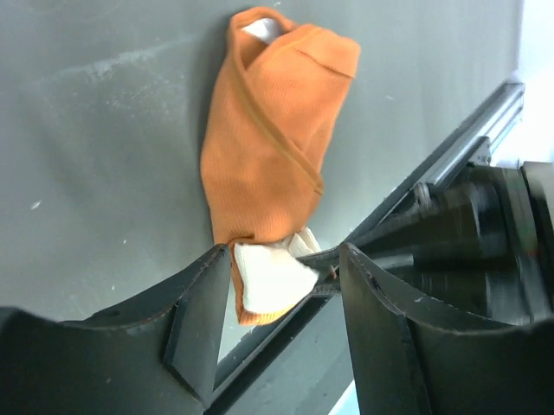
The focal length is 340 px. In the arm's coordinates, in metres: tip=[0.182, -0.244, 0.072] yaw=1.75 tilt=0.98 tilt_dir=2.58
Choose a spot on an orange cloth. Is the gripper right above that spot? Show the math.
Orange cloth: pixel (280, 92)
Going straight down, the gripper lands at: (214, 228)
Gap right in the image: about 0.040 m
Gap up in the image: about 0.074 m
Image right, in the arm's axes = (cos(yaw), sin(yaw)) = (cos(1.75), sin(1.75)) = (-0.178, 0.984)
Image up, in the arm's axes = (-sin(yaw), cos(yaw)) = (-0.984, -0.178)
Move = gap right * image right + gap up * image up = 0.040 * (-0.178, 0.984) + 0.074 * (-0.984, -0.178) = (-0.080, 0.026) m
New position = tip + move = (0.182, -0.244) + (-0.080, 0.026) = (0.102, -0.218) m
Length of the move = sqrt((-0.080)^2 + 0.026^2) = 0.084 m
Lined up (within 0.02 m)? 0.084 >= 0.02, so no
